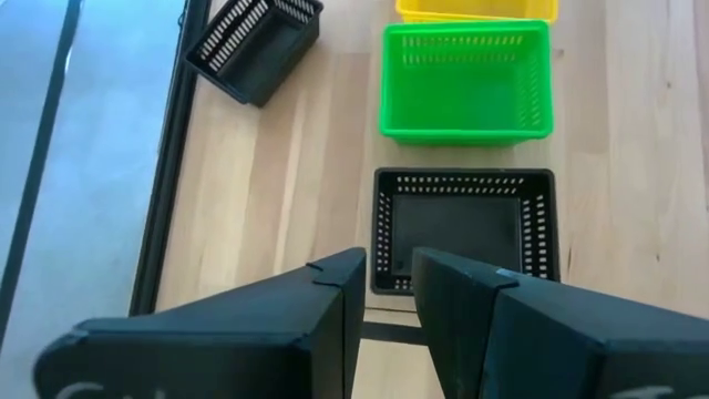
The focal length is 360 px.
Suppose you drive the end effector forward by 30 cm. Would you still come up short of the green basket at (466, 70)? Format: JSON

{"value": true}

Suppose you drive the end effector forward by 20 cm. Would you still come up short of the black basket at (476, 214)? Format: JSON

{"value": true}

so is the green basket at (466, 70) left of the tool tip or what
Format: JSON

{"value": false}

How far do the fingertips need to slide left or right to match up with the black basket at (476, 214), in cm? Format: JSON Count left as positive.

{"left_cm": -11.8}

